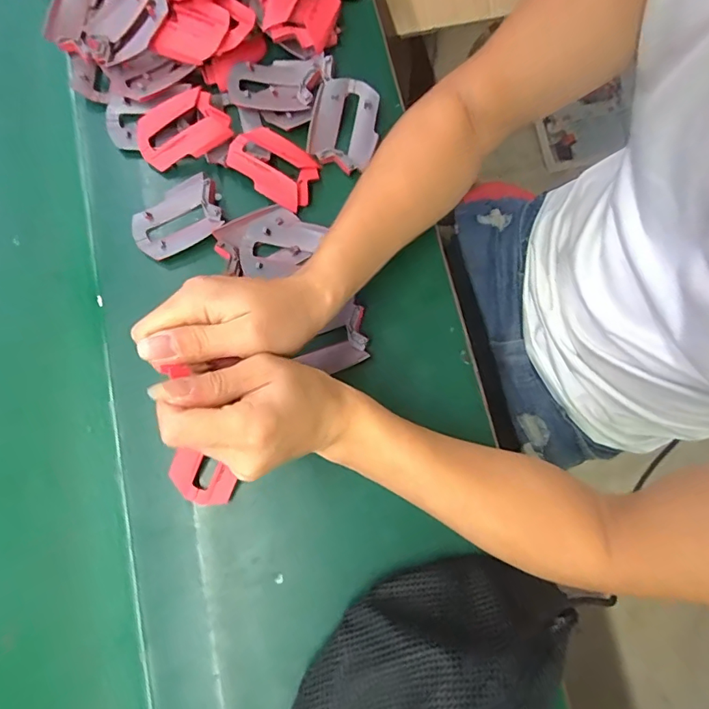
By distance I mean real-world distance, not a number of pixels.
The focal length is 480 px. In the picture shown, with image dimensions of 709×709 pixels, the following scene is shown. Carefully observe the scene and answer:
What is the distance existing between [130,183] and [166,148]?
0.048 metres

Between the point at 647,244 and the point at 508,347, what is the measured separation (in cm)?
18.0

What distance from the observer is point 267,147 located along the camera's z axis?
41.8 centimetres

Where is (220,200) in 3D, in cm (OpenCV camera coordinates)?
(-11.9, -13.8, 42.4)

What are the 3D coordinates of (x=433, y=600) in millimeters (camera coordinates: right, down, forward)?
(57, 176, 340)

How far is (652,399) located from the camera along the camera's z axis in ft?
1.383

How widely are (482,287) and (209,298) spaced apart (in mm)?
343

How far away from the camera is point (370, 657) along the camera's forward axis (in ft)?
1.065

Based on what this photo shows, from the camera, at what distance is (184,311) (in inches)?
10.85

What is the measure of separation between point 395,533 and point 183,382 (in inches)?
8.45

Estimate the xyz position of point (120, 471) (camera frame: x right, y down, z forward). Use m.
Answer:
(-0.191, 0.095, 0.387)

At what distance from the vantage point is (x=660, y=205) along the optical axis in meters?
0.324

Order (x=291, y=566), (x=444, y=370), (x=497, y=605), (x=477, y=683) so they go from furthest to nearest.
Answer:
(x=444, y=370), (x=291, y=566), (x=497, y=605), (x=477, y=683)

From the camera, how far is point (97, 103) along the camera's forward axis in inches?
16.99

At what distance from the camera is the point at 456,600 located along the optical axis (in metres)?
0.339

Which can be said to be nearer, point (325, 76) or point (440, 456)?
point (440, 456)

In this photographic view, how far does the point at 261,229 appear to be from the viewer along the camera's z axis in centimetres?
41.0

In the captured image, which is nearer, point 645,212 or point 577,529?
point 577,529

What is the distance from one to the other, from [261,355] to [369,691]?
234 millimetres

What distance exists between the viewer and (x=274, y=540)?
373mm

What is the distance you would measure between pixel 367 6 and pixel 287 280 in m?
0.347

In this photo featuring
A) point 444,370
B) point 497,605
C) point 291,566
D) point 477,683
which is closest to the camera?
point 477,683

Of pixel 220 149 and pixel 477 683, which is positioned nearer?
pixel 477 683
